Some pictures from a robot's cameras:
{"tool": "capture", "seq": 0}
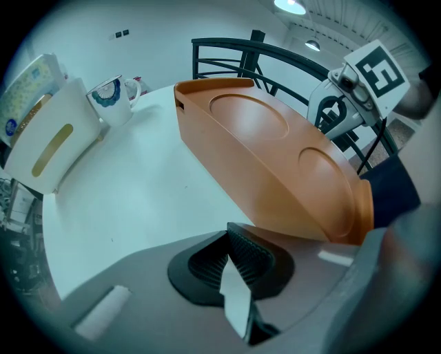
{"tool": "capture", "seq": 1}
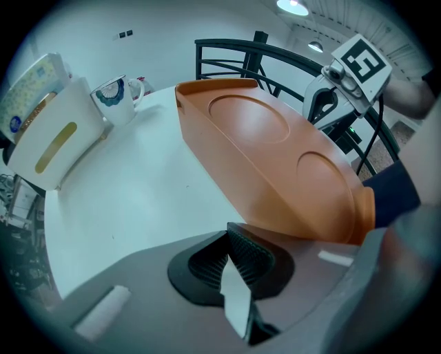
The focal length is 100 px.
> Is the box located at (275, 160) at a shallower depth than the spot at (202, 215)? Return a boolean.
true
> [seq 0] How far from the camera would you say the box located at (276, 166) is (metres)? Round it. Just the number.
0.06
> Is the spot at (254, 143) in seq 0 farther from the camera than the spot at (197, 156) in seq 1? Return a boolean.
false
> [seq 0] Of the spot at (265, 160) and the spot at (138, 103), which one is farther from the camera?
spot at (138, 103)
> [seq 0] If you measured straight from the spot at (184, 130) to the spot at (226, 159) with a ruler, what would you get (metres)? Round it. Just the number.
0.08
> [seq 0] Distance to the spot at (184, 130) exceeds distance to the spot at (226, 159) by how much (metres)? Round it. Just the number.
0.03
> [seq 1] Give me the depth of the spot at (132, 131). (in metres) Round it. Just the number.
0.15
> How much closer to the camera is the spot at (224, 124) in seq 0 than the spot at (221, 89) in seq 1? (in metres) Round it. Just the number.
0.03
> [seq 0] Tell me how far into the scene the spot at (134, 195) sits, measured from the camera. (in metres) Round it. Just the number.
0.11
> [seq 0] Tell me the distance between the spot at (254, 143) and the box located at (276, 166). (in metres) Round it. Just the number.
0.02
